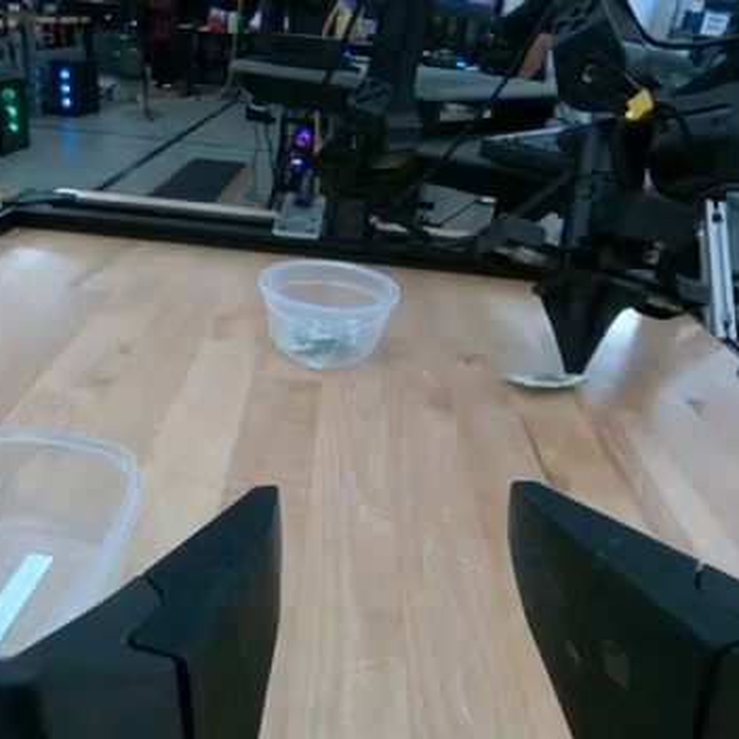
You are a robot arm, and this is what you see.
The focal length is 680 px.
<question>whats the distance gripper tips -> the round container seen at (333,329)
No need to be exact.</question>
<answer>About 16 in from the round container seen at (333,329).</answer>
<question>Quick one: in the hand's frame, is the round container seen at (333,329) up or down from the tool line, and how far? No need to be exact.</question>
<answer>For the arm to point straight at the round container seen at (333,329), its up/down shift in the tool frame is 3 in down.</answer>
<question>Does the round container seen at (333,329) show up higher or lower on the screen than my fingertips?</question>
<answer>The round container seen at (333,329) is higher in the picture.</answer>
